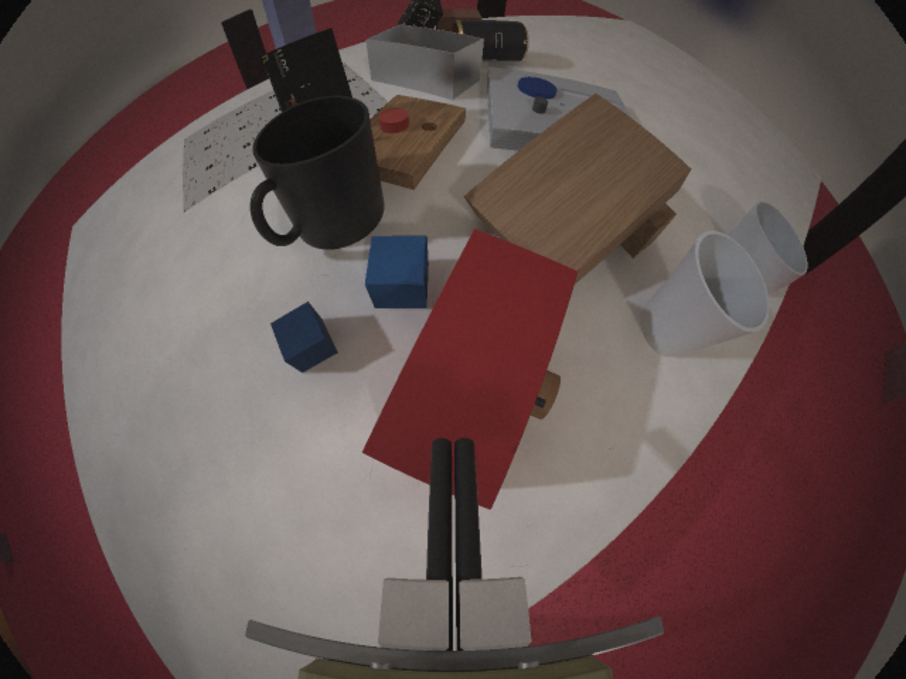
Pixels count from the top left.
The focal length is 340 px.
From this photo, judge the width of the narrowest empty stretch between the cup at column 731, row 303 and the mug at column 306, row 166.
about 24 cm
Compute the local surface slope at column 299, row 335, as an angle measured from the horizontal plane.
about 0 deg
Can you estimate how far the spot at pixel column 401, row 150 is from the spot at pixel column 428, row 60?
about 16 cm
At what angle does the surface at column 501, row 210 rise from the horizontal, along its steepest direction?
about 26 deg
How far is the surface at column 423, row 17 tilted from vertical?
about 0 deg
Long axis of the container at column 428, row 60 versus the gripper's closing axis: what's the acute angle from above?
about 31 deg
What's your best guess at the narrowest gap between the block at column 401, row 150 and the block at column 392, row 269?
about 9 cm
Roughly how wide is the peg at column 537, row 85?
about 5 cm
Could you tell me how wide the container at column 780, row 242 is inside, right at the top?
about 10 cm
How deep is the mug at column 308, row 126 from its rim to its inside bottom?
about 10 cm
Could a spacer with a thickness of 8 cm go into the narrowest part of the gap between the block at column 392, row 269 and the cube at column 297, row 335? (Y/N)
N
